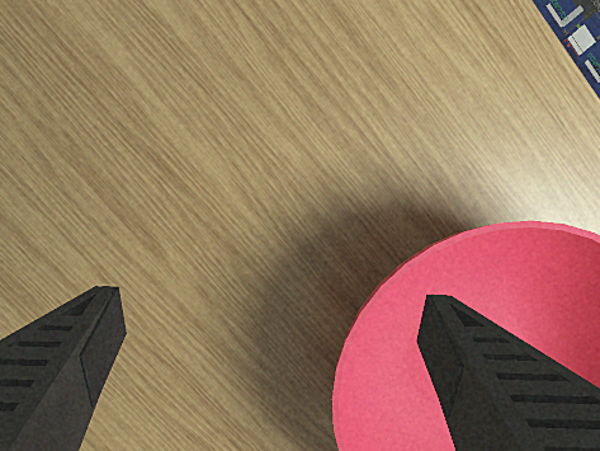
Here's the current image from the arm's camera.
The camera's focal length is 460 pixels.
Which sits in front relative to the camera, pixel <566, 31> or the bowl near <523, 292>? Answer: Out of pixel <566, 31> and the bowl near <523, 292>, closest to the camera is the bowl near <523, 292>.
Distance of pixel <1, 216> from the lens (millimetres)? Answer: The camera sees pixel <1, 216> at a depth of 232 mm.
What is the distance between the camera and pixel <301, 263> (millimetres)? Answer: The range from the camera to pixel <301, 263> is 255 mm.
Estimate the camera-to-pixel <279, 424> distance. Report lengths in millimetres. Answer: The range from the camera to pixel <279, 424> is 269 mm.
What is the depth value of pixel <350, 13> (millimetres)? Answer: In camera coordinates, pixel <350, 13> has a depth of 236 mm.
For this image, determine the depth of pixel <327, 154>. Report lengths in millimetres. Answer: Relative to the camera, pixel <327, 154> sits at a depth of 246 mm.
